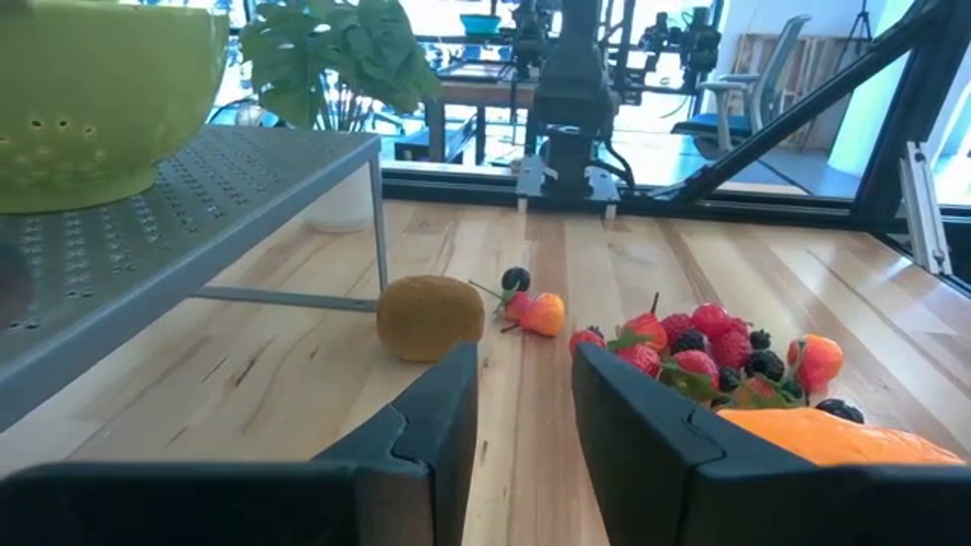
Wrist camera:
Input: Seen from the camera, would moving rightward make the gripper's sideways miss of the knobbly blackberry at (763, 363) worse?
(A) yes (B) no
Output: B
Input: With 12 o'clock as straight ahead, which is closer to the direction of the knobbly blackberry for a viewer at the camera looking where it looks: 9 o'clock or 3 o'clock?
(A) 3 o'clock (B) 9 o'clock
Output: A
